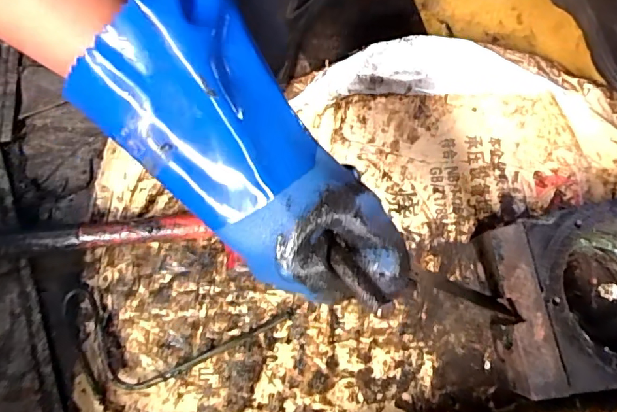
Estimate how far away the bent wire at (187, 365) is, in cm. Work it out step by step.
Opposite edges: (66, 294), (288, 319)
Physical size ≈ 21.3 cm
Size in pixels = √((288 − 66)² + (319 − 294)²) = 223 px
Focal length ≈ 480 px
Distance from the camera = focal length × physical size / size in pixels = 480 × 21.3 / 223 = 45.8 cm
